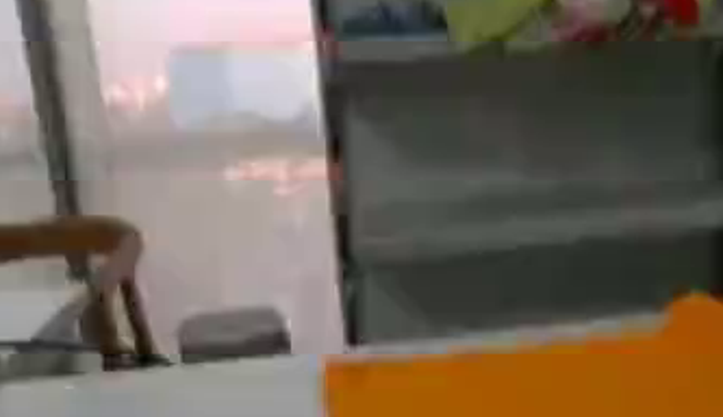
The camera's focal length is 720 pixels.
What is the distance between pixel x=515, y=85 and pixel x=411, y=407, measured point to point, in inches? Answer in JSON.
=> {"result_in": 49.7}
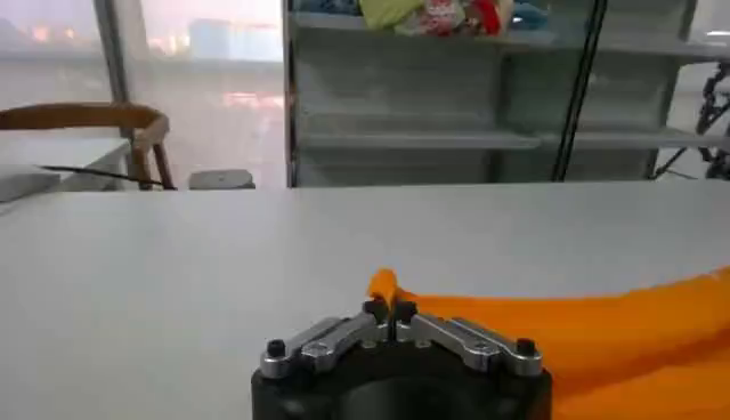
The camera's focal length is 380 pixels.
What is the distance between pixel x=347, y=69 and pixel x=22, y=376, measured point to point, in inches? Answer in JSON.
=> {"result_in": 57.3}
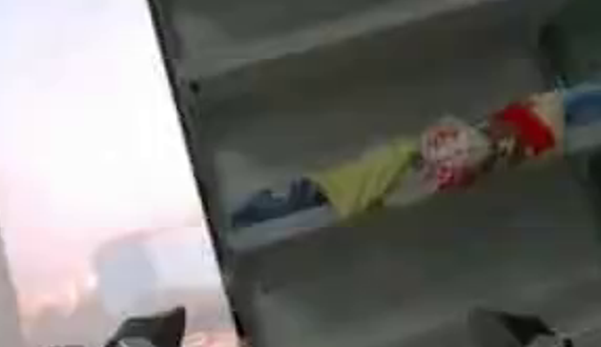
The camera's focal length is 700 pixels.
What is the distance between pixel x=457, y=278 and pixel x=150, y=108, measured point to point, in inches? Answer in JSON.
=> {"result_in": 33.1}
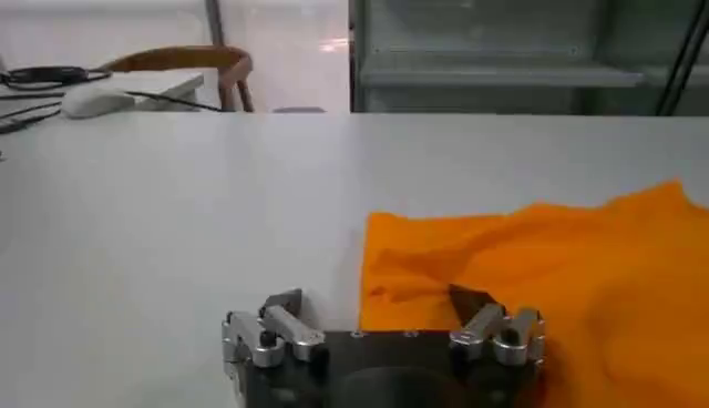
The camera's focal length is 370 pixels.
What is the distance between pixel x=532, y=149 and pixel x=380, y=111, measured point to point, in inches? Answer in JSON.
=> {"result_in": 48.2}
